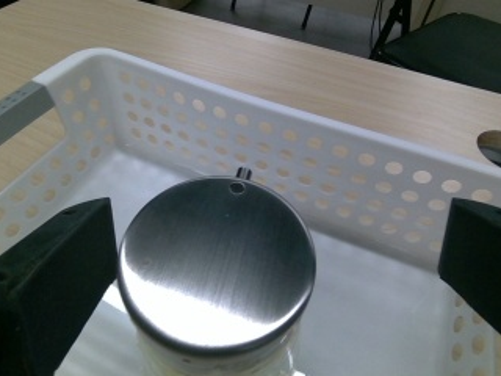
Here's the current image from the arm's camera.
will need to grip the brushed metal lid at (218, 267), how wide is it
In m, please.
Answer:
0.049 m.
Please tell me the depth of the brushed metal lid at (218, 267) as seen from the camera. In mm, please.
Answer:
84 mm.
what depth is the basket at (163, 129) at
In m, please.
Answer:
0.226 m.
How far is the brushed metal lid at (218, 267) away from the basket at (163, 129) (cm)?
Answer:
16.1 cm.
